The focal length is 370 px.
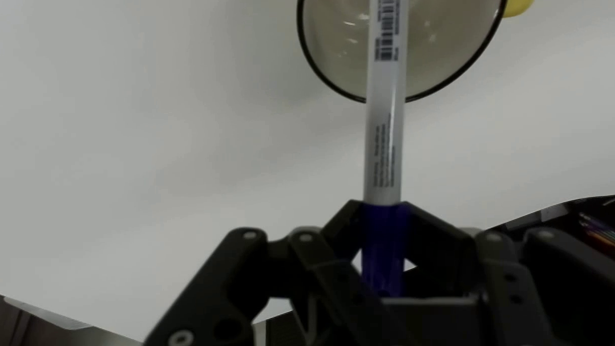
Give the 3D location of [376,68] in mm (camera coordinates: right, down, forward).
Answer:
(27, -41, 146)

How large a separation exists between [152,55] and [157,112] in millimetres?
51

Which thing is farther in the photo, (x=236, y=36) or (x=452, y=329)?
(x=236, y=36)

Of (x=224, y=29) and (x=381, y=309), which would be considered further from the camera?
(x=224, y=29)

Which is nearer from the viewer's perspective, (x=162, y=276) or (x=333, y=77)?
(x=333, y=77)

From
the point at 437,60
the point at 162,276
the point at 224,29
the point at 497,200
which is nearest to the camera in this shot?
the point at 437,60

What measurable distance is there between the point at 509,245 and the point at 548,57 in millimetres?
251

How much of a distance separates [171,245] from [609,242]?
71.4cm

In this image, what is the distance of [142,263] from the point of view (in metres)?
0.46

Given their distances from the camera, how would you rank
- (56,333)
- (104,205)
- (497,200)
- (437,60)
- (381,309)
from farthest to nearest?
(56,333) > (497,200) > (104,205) > (437,60) > (381,309)

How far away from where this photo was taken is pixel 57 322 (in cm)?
104.0

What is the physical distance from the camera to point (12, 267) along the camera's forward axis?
1.463 feet

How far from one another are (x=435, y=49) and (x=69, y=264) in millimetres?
469

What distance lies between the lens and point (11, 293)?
48.5 centimetres

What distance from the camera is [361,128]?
335mm

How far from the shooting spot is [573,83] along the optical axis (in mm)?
316

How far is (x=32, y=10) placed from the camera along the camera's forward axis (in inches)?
9.65

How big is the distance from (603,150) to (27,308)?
125.5 centimetres

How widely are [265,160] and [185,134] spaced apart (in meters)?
0.08

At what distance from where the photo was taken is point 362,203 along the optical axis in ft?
0.50

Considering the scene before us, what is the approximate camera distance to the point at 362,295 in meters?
0.09

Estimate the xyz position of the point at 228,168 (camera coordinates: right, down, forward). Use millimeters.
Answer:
(-76, -5, 358)

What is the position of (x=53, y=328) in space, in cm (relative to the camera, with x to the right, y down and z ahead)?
(-87.0, 53.4, 127.9)
